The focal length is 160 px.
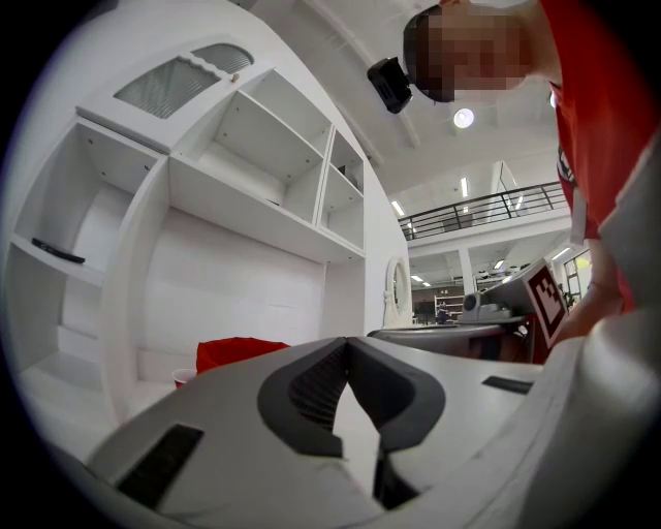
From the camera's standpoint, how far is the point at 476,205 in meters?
2.995

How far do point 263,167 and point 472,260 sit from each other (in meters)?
4.498

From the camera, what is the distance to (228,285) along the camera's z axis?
1.440 feet

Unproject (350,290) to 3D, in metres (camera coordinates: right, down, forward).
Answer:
(0.061, 0.113, 0.642)

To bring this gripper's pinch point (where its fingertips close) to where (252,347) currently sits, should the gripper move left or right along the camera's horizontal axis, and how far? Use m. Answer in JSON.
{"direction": "left", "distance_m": 0.175}

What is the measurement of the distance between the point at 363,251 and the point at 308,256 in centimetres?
23.6

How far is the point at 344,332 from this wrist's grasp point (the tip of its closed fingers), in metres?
0.548

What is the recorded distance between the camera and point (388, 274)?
1375 mm

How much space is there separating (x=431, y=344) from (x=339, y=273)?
24.26 inches

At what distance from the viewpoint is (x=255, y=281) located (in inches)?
20.15

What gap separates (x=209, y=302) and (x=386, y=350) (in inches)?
20.23

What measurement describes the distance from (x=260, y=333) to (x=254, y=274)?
0.211 meters

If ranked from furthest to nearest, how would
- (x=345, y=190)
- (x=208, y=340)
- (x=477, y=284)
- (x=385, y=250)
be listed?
(x=477, y=284)
(x=385, y=250)
(x=345, y=190)
(x=208, y=340)

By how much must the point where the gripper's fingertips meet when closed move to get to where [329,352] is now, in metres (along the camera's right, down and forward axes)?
(-0.012, 0.003, -0.019)

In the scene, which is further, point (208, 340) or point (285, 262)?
point (285, 262)

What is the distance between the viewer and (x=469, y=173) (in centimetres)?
317.8

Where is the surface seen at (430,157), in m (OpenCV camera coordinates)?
(2.500, -2.829, 3.305)

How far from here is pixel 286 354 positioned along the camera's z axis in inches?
3.23

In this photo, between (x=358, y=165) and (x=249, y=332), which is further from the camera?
(x=358, y=165)

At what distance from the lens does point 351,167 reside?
80.6cm

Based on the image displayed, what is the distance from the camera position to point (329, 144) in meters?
0.564

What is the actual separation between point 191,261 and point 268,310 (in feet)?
0.989

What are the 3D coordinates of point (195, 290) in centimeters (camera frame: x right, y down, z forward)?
(-40.8, 7.9, 36.1)

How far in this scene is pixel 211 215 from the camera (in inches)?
14.63

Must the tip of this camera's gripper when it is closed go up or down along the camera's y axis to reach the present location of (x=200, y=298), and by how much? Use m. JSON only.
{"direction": "down", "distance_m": 0.048}

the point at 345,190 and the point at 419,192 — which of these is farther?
the point at 419,192

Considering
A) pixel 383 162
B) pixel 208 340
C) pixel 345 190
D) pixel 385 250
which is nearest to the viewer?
pixel 208 340
